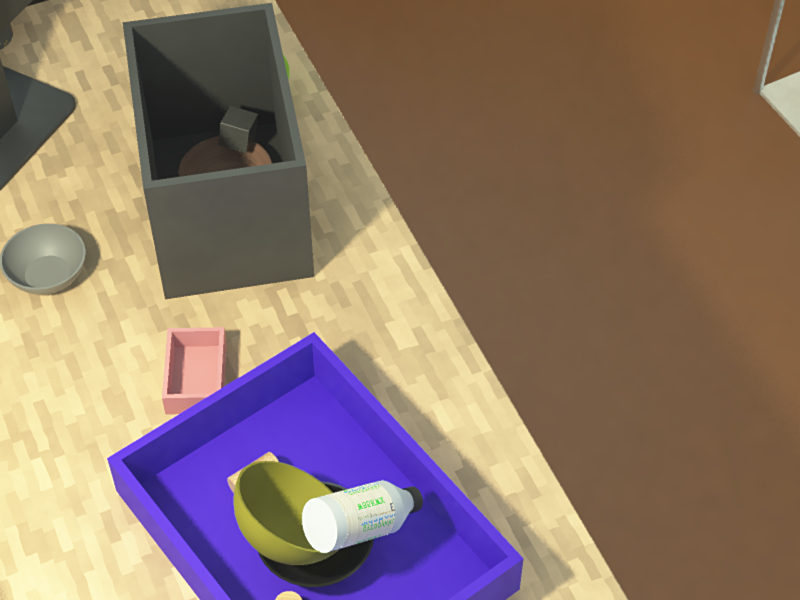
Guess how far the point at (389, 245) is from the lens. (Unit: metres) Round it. 2.2 m
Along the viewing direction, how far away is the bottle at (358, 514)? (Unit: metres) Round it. 1.8 m
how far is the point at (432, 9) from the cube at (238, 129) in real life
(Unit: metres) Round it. 1.4 m
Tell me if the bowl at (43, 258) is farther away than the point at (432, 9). nope
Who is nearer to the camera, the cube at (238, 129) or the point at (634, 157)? the cube at (238, 129)
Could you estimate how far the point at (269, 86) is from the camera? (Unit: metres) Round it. 2.2 m
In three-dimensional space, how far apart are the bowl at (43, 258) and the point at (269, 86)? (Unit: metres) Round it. 0.4 m
